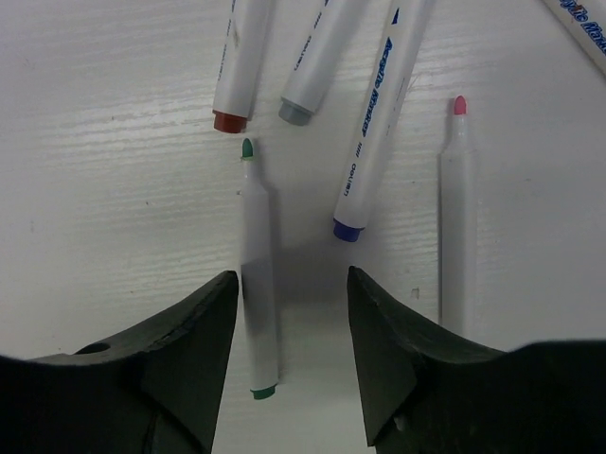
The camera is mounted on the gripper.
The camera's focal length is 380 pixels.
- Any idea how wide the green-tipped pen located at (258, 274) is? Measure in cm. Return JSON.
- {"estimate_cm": 1.3}
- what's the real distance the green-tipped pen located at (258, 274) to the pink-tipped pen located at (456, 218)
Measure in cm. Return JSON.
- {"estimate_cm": 8.2}
